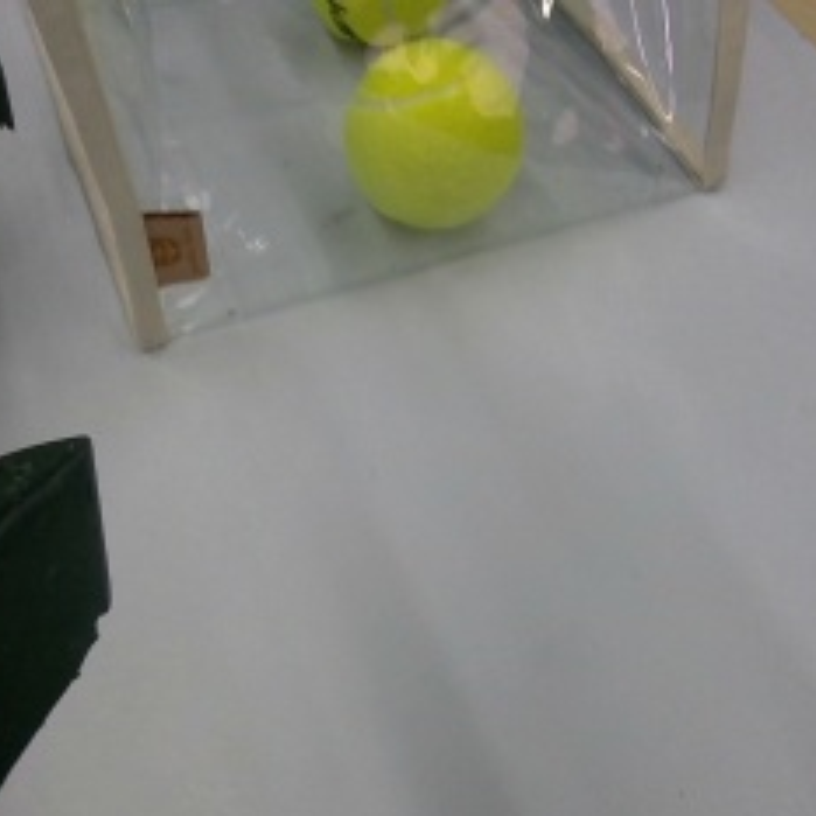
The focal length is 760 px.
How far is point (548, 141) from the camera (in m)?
0.34
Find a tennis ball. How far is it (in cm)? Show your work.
Position in the image: (432, 127)
Edges: (344, 134), (523, 134)
Size in the image = 523 - 344 = 179 px
Real size ~ 6.4 cm
Depth = focal length * real size / size in the image = 760 * 6.4 / 179 = 27.2 cm
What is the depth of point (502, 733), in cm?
21.7
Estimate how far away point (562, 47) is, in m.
0.37
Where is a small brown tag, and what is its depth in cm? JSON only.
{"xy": [176, 229], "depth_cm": 23.5}
